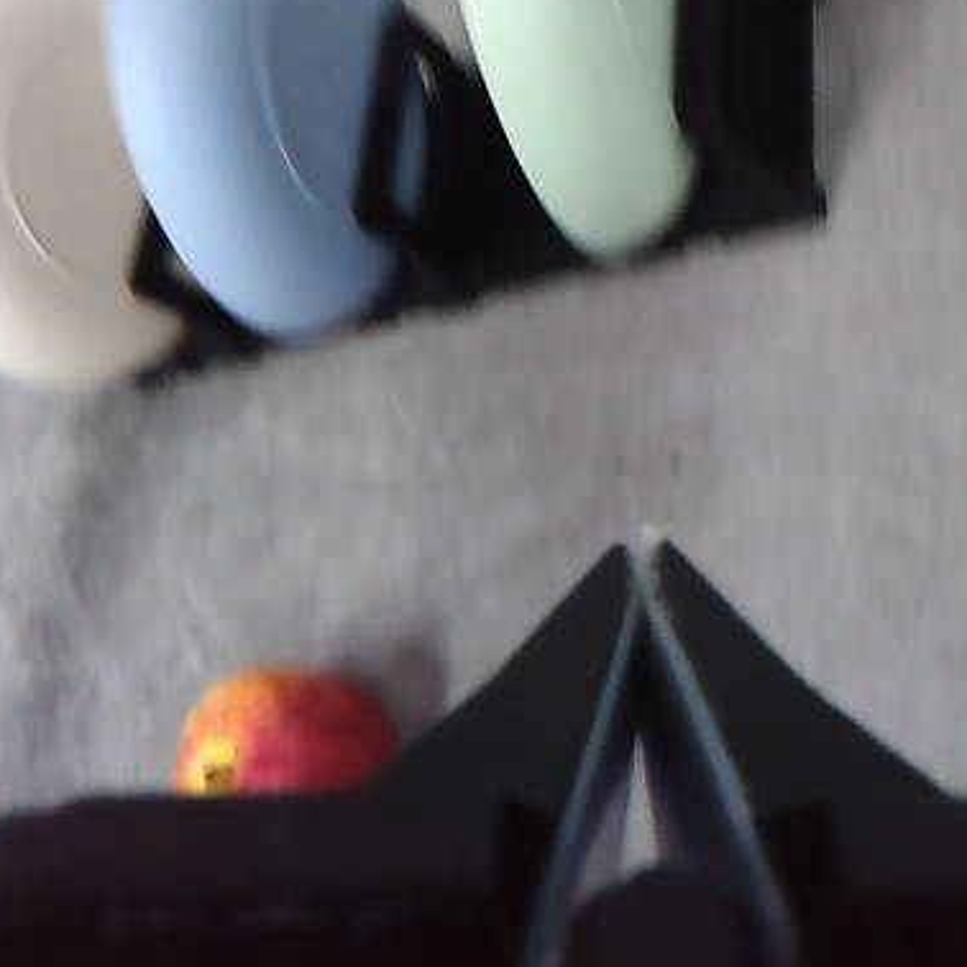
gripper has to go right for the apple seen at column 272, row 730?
No

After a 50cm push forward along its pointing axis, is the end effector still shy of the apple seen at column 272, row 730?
No

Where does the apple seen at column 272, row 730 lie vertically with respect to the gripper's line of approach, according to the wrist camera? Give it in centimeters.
19.4cm down

